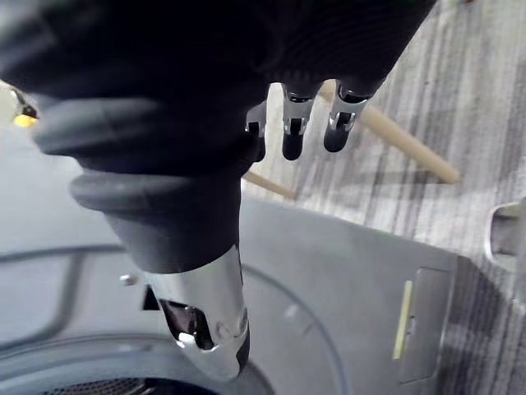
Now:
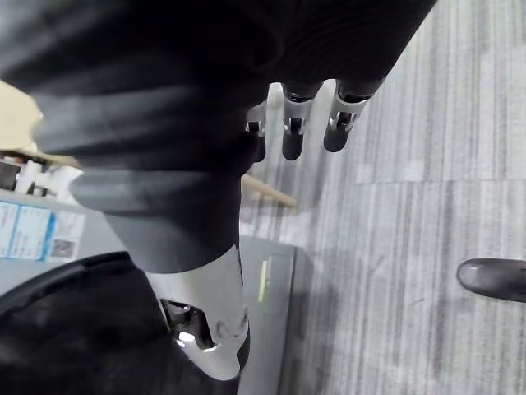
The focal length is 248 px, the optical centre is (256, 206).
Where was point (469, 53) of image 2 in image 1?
out of view
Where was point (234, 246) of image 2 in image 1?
on the gripper
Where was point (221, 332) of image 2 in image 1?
on the gripper
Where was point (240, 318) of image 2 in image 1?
on the gripper
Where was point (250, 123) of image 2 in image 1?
on the gripper
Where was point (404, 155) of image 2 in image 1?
out of view
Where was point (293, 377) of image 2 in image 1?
out of view
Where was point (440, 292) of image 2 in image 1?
out of view
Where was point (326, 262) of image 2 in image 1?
out of view
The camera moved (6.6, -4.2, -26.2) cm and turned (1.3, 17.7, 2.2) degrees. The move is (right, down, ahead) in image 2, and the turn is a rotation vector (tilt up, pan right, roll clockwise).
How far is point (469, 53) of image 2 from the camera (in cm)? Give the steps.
In image 1: out of view, so can't triangulate
Estimated depth ~ 54.5 cm
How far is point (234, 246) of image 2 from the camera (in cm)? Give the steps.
In image 1: it moves with the camera, so can't triangulate
Estimated depth ~ 6.8 cm
